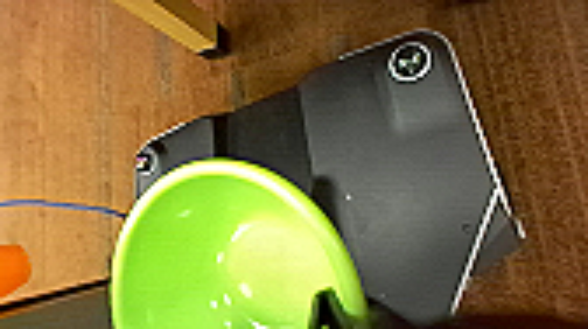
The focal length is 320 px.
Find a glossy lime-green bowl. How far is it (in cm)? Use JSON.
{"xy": [232, 250], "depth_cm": 16.6}
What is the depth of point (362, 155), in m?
0.43
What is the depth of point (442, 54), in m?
0.41
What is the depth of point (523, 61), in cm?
60.4
